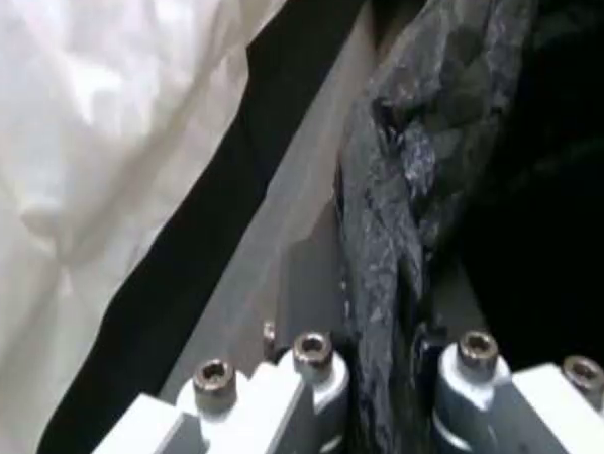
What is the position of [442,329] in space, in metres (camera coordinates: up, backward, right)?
(-0.015, -0.098, 0.028)

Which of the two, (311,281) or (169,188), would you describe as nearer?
(311,281)

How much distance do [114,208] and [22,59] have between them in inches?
3.42

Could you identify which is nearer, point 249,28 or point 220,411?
point 220,411

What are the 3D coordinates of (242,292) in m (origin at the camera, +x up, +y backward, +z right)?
(-0.047, -0.468, -0.055)

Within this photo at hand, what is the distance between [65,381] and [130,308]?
0.07 m

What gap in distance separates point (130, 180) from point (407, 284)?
0.27 metres

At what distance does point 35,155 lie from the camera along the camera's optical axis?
0.27 meters

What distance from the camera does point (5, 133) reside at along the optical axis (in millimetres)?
255

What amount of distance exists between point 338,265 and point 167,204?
0.27m

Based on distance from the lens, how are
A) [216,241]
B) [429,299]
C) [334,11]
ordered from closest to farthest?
[429,299]
[216,241]
[334,11]

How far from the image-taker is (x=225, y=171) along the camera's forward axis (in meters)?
0.47

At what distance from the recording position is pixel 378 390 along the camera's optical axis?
0.09 meters

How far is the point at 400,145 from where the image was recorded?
11.5 cm

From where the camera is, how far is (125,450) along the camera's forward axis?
77 mm

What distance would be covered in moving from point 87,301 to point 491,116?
0.27 m

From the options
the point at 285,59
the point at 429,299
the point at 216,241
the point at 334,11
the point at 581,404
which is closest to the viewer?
the point at 581,404

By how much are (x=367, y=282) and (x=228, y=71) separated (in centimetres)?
32.9

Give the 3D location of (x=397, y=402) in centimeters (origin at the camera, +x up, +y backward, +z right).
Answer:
(-2.4, -9.0, 1.8)

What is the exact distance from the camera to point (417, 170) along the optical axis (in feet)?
0.37

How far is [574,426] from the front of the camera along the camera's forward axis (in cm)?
7.2

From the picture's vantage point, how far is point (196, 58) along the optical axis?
363 millimetres
